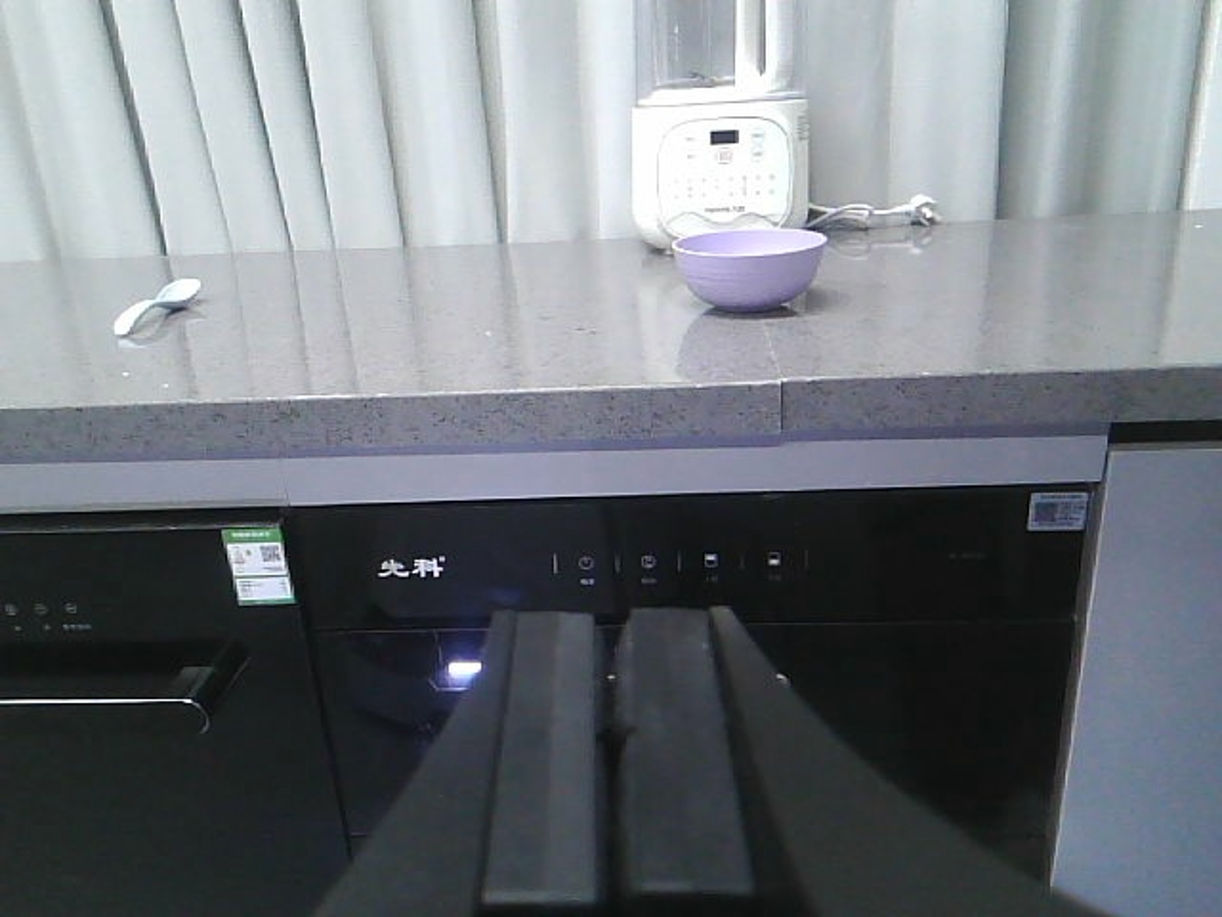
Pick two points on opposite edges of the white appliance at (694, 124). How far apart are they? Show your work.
Real size ~ 19.2 cm
Opposite edges: (632, 124), (806, 124)
Size in pixels = 806 - 632 = 174 px
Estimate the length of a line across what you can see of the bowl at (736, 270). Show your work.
Real size ~ 11.4 cm
Opposite edges: (681, 273), (817, 266)
Size in pixels = sqrt((817 - 681)**2 + (273 - 266)**2) = 136 px
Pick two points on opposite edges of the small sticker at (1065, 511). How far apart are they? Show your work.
Real size ~ 4.0 cm
Opposite edges: (1030, 511), (1087, 511)
Size in pixels = 1087 - 1030 = 57 px
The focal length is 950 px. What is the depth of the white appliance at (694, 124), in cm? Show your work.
Distance from the camera = focal length * real size / size in pixels = 950 * 19.2 / 174 = 104.8 cm
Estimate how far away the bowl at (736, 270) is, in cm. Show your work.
Distance from the camera = focal length * real size / size in pixels = 950 * 11.4 / 136 = 79.6 cm
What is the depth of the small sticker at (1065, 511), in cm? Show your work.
Distance from the camera = focal length * real size / size in pixels = 950 * 4.0 / 57 = 66.7 cm
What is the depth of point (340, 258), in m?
1.213
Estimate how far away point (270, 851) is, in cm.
83.4
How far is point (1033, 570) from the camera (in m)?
0.701
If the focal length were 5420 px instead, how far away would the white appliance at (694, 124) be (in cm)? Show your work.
Distance from the camera = focal length * real size / size in pixels = 5420 * 19.2 / 174 = 598.1 cm
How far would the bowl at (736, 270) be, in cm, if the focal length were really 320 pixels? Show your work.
Distance from the camera = focal length * real size / size in pixels = 320 * 11.4 / 136 = 26.8 cm
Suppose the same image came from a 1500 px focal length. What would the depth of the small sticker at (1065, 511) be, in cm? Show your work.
Distance from the camera = focal length * real size / size in pixels = 1500 * 4.0 / 57 = 105.3 cm
